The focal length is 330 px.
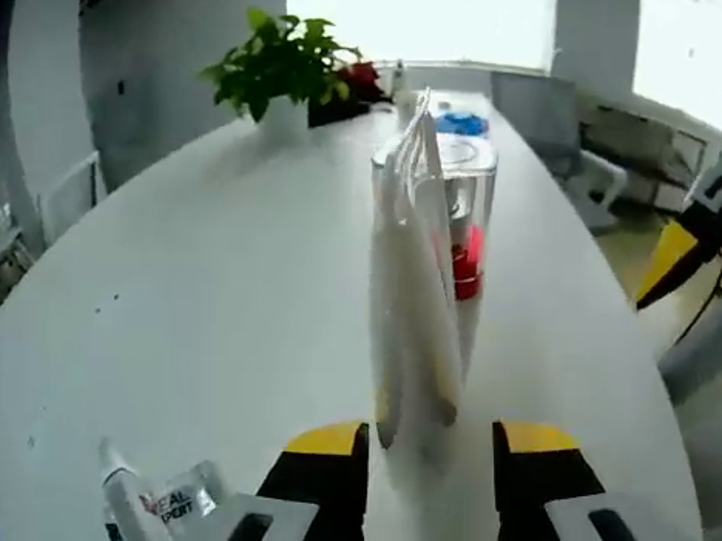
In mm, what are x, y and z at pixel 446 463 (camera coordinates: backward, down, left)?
(-167, 116, -47)

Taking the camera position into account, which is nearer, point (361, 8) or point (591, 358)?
point (591, 358)

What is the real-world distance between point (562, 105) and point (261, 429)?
5.132 feet

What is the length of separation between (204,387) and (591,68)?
245.9cm

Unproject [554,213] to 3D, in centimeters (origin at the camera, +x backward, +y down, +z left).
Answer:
(-38.3, -8.1, -25.8)

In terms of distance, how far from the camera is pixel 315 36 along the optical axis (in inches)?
25.83

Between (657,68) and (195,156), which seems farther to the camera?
(657,68)

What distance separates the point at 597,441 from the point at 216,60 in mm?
2592

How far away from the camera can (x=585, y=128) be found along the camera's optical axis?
1558 millimetres

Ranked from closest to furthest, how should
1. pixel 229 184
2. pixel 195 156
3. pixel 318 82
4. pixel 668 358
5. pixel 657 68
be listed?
pixel 668 358 < pixel 229 184 < pixel 318 82 < pixel 195 156 < pixel 657 68

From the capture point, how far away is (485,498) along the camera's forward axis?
0.144 m

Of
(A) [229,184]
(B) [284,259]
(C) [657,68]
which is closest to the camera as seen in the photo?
(B) [284,259]

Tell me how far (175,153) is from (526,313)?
120.5 centimetres

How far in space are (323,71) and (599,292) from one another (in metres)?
0.754

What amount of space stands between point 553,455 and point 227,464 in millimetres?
198

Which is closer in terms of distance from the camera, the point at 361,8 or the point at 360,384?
the point at 360,384

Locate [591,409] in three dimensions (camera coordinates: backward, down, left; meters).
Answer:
(-0.171, 0.098, -0.157)

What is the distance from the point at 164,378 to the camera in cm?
24.0

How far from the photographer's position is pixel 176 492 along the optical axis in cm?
15.8

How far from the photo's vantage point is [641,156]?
4.965 feet

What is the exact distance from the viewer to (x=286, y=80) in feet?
2.128

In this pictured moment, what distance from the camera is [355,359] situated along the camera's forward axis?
0.240 meters

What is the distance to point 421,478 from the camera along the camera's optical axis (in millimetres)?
162
